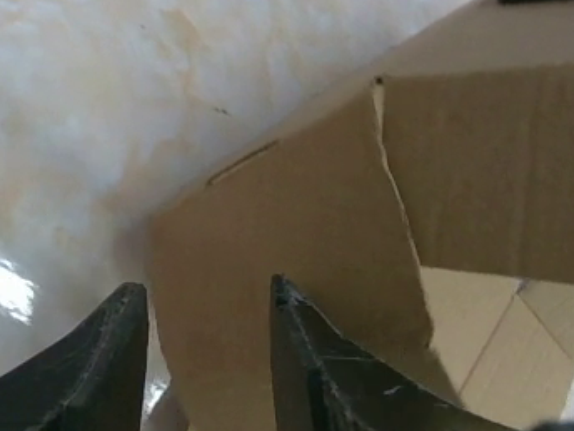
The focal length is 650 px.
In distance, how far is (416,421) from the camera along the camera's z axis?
7.4cm

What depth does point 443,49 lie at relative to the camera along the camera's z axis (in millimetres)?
154

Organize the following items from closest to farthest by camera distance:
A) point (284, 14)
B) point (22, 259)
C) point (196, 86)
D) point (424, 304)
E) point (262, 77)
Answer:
point (424, 304), point (22, 259), point (196, 86), point (262, 77), point (284, 14)

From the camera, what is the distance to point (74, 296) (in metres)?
0.199

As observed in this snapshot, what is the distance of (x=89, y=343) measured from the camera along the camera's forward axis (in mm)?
100

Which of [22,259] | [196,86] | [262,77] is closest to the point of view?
[22,259]

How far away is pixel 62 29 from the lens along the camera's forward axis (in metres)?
0.227

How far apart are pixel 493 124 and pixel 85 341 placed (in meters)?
0.087

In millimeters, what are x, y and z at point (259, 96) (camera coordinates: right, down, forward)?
(-12, -51, 280)

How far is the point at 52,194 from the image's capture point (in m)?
0.205

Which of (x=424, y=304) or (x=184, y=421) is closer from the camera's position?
(x=424, y=304)

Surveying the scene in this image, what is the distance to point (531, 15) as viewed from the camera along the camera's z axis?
16.8 centimetres

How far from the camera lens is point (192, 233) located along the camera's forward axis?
191 millimetres

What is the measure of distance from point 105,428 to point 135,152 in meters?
0.156

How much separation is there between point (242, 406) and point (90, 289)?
0.062m

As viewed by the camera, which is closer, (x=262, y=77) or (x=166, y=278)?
(x=166, y=278)

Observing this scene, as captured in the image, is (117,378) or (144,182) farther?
(144,182)

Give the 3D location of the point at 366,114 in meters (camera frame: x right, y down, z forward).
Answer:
(0.016, -0.021, 0.141)

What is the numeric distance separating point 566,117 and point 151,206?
0.143m

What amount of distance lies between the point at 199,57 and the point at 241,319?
129 mm

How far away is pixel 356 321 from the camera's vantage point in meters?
0.154

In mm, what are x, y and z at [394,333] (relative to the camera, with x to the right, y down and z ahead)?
(23, 26, 147)
